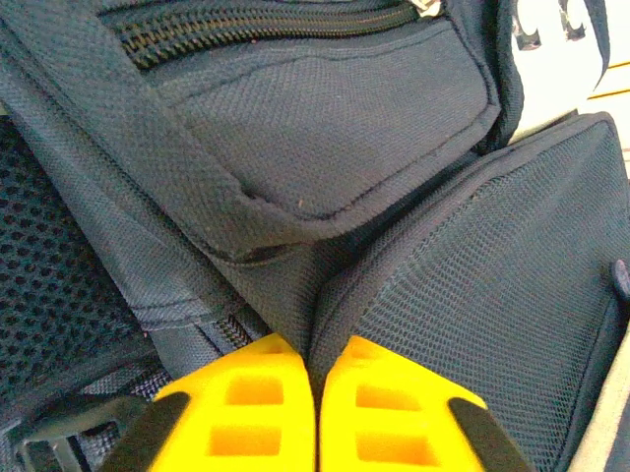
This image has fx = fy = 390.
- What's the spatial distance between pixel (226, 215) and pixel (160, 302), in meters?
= 0.031
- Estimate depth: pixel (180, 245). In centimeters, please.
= 7.7
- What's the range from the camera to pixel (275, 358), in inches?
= 3.0
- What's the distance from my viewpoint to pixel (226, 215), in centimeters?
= 7.2
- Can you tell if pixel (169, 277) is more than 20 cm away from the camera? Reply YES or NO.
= NO
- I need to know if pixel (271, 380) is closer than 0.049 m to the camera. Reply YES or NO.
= NO
